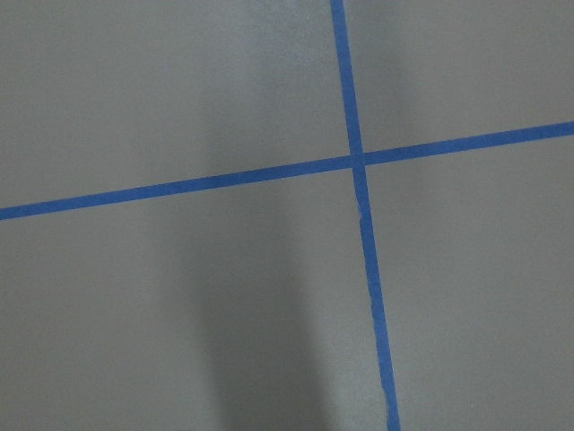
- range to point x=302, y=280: 335mm
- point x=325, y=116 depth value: 333mm
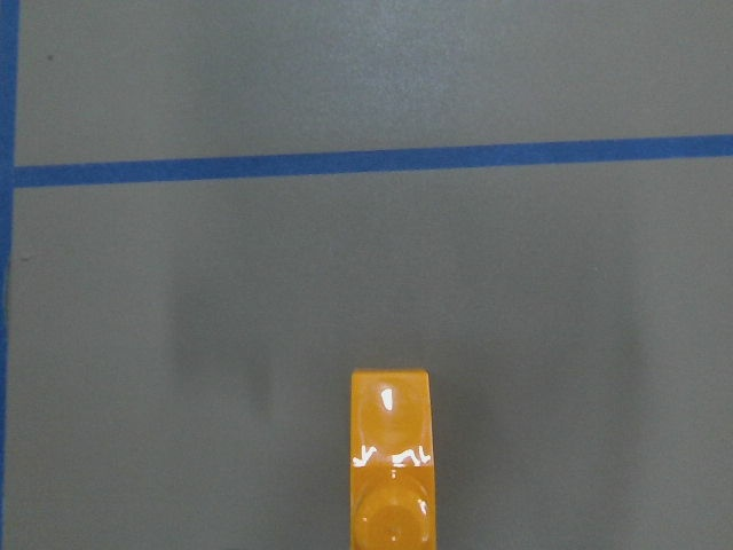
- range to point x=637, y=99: 241mm
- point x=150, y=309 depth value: 237mm
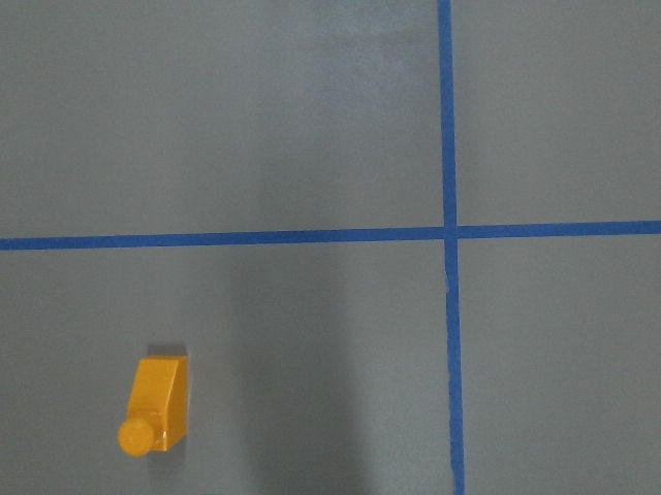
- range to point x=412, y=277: 373mm
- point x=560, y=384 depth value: 361mm
